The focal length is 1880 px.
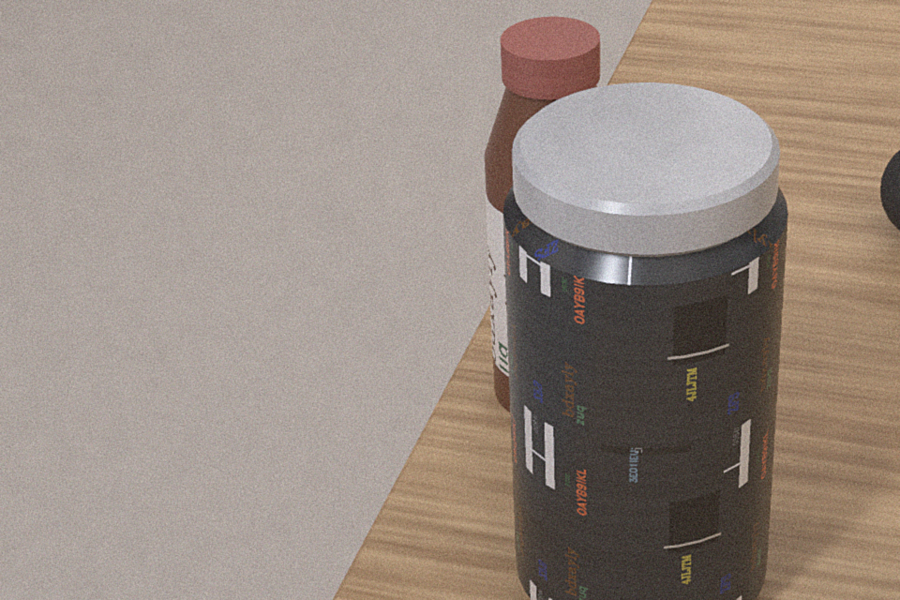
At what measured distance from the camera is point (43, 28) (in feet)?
8.984

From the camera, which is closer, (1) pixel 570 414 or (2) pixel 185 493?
(1) pixel 570 414

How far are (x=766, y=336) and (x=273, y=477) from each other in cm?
139.3

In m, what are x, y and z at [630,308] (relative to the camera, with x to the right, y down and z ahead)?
(0.044, 0.002, 0.463)

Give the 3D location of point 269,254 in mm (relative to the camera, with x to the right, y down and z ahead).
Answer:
(-210, -53, 2190)

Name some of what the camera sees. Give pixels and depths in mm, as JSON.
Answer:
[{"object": "jar", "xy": [644, 344], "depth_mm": 468}]

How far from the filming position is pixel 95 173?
2.370 m

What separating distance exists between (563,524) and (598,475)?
0.023 metres

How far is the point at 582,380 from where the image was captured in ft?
1.574

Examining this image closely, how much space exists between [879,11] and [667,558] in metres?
0.438

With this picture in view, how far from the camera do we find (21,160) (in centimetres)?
240.8

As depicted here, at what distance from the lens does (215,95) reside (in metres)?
2.535

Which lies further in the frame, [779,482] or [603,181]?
[779,482]

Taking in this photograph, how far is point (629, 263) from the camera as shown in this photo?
460 millimetres

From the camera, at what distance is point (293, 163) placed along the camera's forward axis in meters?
2.368

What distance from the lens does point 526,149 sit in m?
0.476

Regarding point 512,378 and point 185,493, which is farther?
point 185,493

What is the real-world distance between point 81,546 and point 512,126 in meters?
1.288
